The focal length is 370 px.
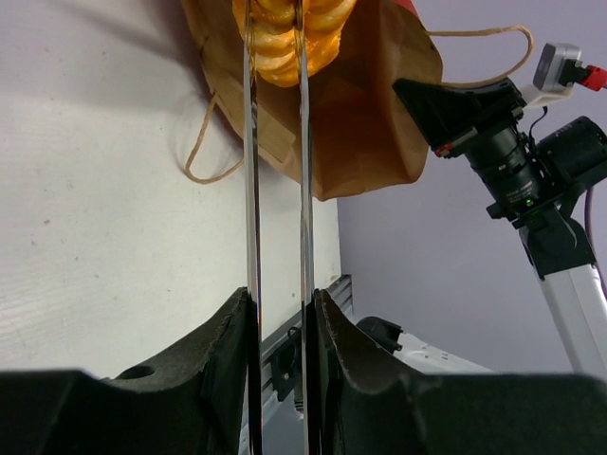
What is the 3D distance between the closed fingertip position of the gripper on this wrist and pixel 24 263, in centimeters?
17.8

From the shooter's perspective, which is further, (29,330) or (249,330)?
(29,330)

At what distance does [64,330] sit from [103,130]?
0.14 meters

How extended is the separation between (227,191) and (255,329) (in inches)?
12.10

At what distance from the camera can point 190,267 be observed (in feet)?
1.18

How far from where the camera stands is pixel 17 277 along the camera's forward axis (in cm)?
21.6

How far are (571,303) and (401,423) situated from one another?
0.49 meters

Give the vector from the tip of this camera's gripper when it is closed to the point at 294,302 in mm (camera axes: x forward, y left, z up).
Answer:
(437, 16, -90)

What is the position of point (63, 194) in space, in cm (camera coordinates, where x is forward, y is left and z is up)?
(24.2, 16.3, 2.4)

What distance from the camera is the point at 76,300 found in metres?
0.25

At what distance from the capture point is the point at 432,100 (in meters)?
0.39

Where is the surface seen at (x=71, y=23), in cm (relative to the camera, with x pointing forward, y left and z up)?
(25.0, 16.3, 14.2)

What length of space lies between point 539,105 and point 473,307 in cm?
50.8

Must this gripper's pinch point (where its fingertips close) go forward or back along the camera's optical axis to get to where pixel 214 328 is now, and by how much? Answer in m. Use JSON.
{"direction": "back", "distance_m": 0.049}

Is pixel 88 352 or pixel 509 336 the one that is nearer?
pixel 88 352

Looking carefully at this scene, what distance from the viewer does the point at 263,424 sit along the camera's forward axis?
1.558 ft

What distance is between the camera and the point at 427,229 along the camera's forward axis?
0.79 meters

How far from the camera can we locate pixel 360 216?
0.84 metres

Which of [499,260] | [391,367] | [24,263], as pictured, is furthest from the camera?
[499,260]

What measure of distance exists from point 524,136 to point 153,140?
382 millimetres

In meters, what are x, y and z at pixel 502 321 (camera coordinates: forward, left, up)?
(0.760, -0.399, -0.189)

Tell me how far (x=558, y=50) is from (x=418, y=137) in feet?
0.50

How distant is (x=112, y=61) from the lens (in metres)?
0.28

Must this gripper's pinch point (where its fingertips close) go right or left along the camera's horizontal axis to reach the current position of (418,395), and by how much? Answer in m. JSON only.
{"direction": "right", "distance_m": 0.018}

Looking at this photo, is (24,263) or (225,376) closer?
(225,376)

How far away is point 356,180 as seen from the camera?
449 millimetres

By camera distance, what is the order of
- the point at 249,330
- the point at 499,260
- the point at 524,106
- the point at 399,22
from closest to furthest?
1. the point at 249,330
2. the point at 399,22
3. the point at 524,106
4. the point at 499,260
